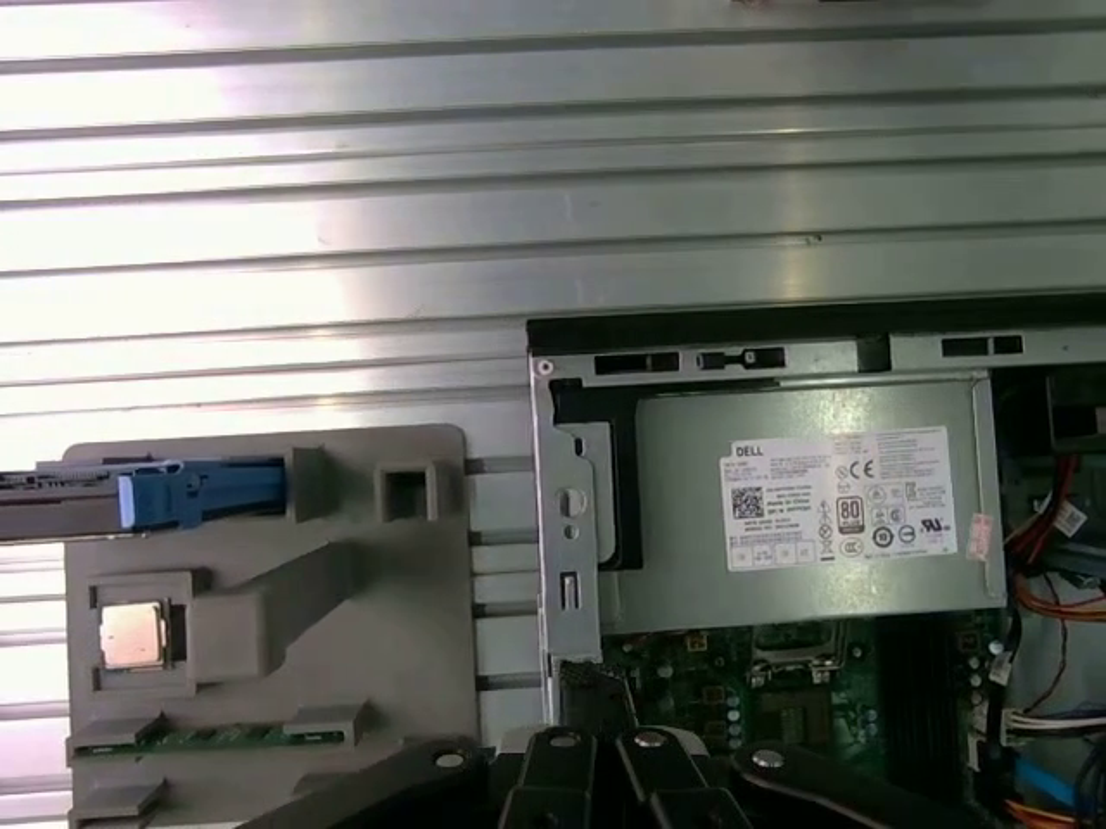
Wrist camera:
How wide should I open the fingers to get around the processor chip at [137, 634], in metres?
0.03 m.

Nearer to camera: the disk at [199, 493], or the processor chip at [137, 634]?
The disk.

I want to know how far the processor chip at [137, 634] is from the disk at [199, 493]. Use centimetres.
16 cm.

